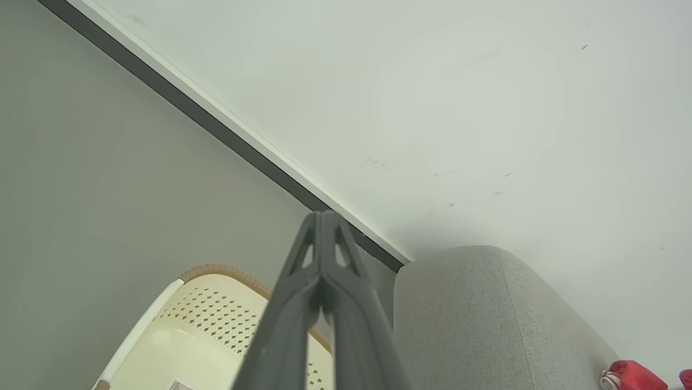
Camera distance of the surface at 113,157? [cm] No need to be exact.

53

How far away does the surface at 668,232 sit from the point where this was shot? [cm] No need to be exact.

77

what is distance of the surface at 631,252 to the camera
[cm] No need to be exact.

81

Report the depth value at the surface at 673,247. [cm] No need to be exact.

79

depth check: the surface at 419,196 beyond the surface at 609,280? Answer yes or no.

No.

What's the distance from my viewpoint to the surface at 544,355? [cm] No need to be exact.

52

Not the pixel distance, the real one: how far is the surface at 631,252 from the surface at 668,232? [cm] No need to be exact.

8

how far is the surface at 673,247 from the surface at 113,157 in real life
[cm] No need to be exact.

116

